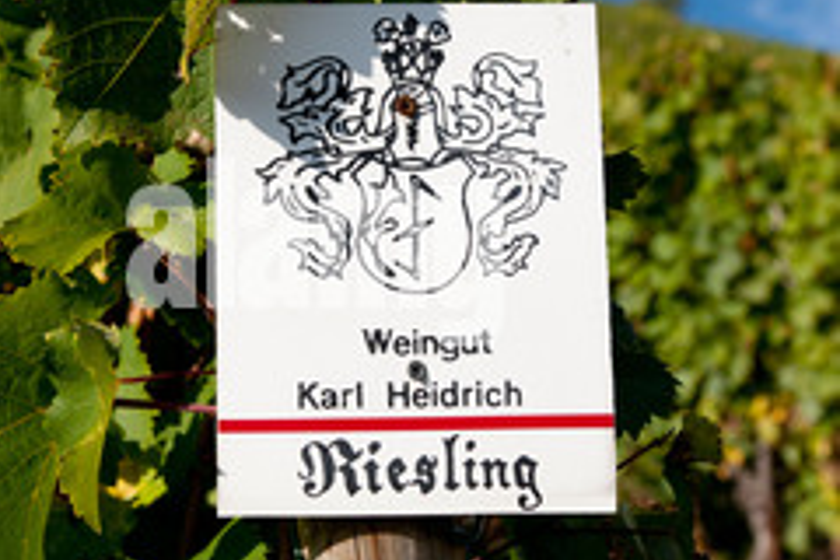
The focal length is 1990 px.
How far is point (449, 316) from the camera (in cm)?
90.5
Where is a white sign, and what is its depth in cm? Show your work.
Pixel: (411, 260)
Endpoints: (400, 5), (421, 512)
Size in pixels = sqrt((421 - 400)**2 + (512 - 5)**2) = 507 px
Physical size ~ 23.3 cm
Distance from the camera = focal length * physical size / size in pixels = 1990 * 23.3 / 507 = 91.5 cm
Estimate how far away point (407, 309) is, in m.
0.906
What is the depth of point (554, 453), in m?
0.900
